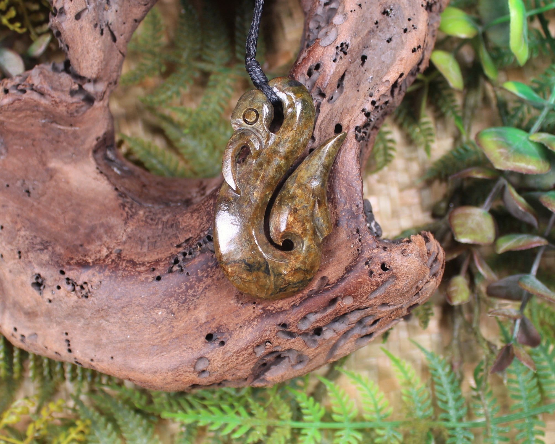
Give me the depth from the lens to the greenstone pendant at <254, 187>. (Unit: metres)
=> 0.150
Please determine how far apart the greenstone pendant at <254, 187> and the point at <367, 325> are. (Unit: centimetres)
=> 4.7
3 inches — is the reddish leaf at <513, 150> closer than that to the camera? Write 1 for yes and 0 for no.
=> 0
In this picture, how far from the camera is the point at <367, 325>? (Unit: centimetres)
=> 16.0
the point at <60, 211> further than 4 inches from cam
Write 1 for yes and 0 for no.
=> 1
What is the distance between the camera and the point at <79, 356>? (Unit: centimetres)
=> 16.2
